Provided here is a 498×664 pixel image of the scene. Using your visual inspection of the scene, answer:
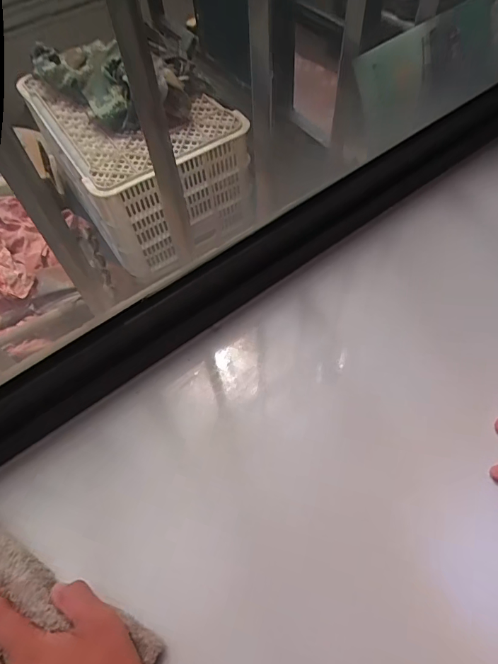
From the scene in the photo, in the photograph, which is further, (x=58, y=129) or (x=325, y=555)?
(x=58, y=129)

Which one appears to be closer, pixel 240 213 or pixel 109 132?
pixel 109 132

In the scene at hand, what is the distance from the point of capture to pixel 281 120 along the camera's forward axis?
1136mm

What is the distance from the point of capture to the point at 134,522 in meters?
0.39

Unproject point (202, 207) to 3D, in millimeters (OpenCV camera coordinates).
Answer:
(-131, -352, 1216)

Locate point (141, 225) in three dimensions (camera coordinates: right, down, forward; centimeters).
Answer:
(-27.8, -27.7, 111.4)

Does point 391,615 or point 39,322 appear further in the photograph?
point 39,322

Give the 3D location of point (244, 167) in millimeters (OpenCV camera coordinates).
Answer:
(-13, -466, 1215)

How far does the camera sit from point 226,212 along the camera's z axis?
4.188ft

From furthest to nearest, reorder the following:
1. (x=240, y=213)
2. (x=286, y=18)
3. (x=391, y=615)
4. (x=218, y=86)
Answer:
(x=218, y=86), (x=240, y=213), (x=286, y=18), (x=391, y=615)

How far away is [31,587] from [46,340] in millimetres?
869

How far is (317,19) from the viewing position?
3.143 feet

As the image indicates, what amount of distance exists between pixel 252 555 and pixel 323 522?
3.15 inches

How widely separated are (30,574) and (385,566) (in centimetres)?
31.4

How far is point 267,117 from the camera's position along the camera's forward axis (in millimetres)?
1118

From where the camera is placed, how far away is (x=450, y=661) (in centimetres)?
36.9

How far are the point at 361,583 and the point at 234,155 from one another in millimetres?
1051

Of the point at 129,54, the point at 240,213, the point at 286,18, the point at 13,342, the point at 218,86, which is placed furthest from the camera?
the point at 218,86

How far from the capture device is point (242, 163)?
1.20 m

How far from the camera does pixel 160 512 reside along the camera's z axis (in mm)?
402

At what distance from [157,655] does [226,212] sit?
1137mm

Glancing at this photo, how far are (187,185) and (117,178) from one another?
0.651ft

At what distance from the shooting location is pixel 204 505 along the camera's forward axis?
0.41 metres
